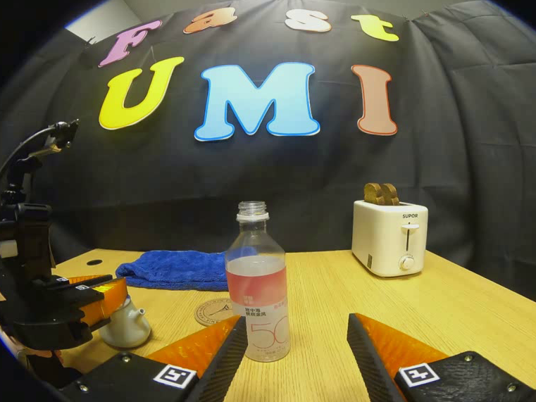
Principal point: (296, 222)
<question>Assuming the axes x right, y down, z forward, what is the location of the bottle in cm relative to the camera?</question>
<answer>(-3.3, 3.2, 18.0)</answer>
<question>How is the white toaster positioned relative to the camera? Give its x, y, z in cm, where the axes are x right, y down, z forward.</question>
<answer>(16.8, 0.8, 39.4)</answer>
